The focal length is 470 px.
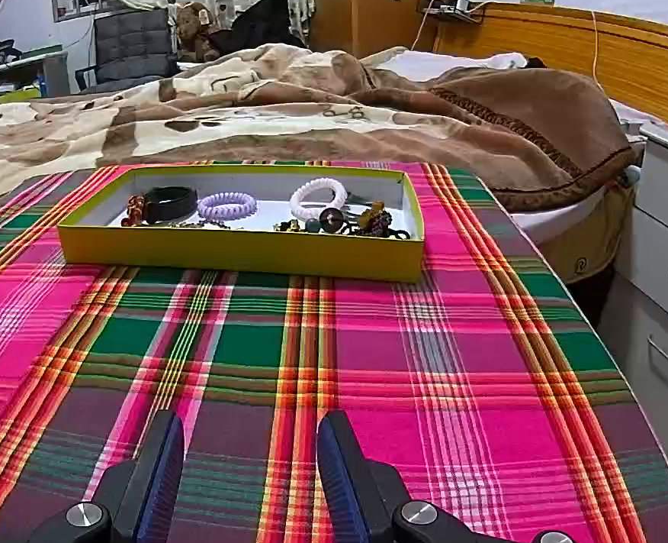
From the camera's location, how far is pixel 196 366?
24.3 cm

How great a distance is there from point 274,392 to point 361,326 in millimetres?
76

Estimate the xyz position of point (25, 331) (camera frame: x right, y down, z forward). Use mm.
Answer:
(-200, 37, 258)

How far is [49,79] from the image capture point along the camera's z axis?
2046 mm

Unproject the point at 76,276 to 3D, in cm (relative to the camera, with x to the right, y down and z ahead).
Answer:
(-19.5, 0.2, 32.0)

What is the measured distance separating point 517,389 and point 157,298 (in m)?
0.234

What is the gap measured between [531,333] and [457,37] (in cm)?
203.8

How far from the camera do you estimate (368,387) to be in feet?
0.783

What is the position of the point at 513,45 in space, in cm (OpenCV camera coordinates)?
(73.0, -87.0, 158.5)

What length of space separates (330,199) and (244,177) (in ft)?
0.288

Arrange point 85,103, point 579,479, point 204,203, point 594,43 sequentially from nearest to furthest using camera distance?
point 579,479
point 204,203
point 594,43
point 85,103

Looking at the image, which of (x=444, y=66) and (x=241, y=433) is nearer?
(x=241, y=433)

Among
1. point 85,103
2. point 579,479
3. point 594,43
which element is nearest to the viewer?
point 579,479

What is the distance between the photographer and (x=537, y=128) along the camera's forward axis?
2.952 feet

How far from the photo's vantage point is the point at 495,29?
5.516 ft

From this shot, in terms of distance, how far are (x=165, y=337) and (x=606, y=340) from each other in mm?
985

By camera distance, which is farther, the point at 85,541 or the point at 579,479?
the point at 579,479

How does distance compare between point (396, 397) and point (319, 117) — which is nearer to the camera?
point (396, 397)

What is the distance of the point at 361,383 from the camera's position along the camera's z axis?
241mm

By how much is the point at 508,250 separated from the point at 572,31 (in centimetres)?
136.8

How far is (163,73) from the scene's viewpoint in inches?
89.31

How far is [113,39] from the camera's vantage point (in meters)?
2.248

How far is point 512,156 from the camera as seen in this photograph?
84.2 cm
